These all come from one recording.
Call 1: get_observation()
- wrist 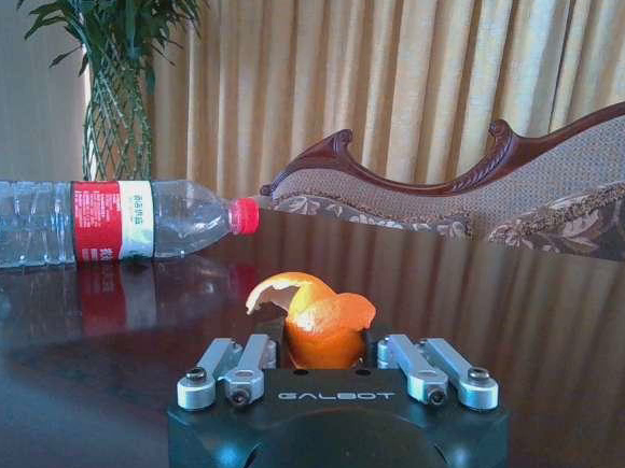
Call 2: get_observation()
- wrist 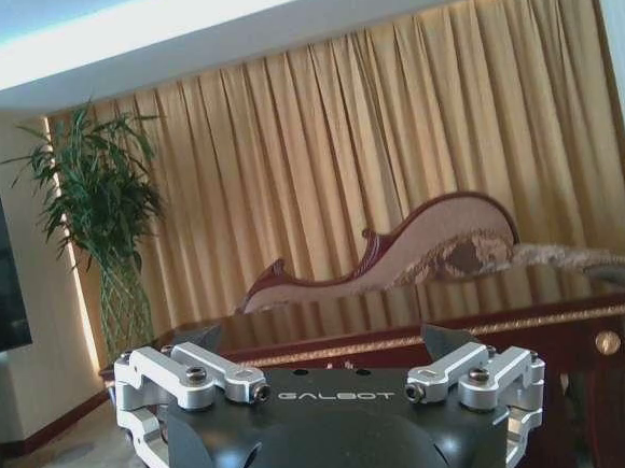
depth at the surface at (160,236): 326cm
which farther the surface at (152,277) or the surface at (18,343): the surface at (152,277)
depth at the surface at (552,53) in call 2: 282cm
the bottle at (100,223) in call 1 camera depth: 30cm
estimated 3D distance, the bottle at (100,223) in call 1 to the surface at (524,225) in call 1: 127cm
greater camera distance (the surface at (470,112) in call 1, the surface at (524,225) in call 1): the surface at (470,112) in call 1
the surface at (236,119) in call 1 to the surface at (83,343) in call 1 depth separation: 215cm
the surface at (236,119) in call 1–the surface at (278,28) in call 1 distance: 53cm
